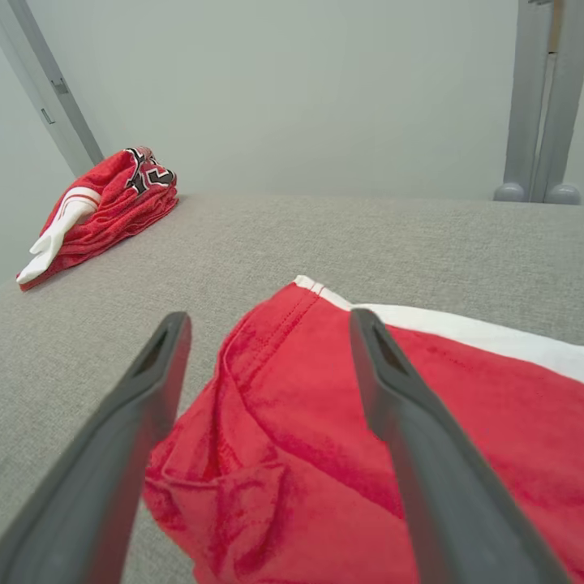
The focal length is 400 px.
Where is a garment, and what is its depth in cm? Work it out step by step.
Position in the image: (120, 197)
Opposite edges: (34, 254), (164, 168)
Span in pixels = sqrt((164 - 34)**2 + (254 - 168)**2) = 156 px
Physical span ~ 18.5 cm
Depth = focal length * physical span / span in pixels = 400 * 18.5 / 156 = 47.4 cm
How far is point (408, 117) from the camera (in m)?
0.60
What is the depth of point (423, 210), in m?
0.36
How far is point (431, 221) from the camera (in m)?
0.34
